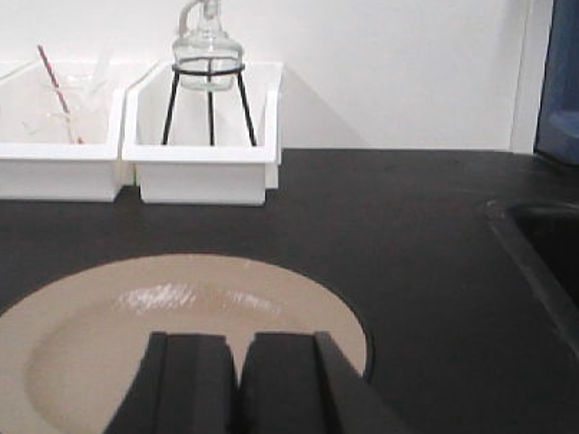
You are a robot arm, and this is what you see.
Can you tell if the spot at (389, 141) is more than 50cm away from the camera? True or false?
True.

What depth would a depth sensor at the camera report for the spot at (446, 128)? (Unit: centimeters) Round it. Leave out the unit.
90

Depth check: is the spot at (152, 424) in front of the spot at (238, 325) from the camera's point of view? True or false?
True.

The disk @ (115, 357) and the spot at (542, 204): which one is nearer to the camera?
disk @ (115, 357)

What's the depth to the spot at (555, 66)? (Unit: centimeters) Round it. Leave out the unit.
85

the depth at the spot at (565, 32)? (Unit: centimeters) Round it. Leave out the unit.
83

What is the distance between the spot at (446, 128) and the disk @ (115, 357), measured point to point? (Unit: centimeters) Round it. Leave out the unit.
60

